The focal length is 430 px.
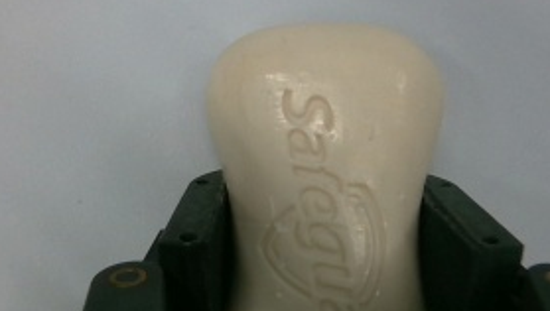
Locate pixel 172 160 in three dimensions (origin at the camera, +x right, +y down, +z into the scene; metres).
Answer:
(-0.027, 0.001, 0.115)

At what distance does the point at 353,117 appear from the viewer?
8.2cm

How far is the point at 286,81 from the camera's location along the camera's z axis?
0.275ft

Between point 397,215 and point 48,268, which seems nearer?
point 397,215

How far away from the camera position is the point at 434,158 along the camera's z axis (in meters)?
0.114

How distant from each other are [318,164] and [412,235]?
0.024 metres

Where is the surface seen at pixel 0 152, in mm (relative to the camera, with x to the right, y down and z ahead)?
(-74, -1, 116)

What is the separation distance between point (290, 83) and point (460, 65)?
0.195 ft

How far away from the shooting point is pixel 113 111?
11.7 centimetres

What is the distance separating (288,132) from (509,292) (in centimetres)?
4.7

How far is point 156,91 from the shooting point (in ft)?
0.386

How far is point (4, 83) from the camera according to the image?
0.119m

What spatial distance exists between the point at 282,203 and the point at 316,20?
61 millimetres

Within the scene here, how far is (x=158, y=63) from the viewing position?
11.9 centimetres

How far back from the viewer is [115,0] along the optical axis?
0.121 metres

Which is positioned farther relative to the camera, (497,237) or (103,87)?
(103,87)
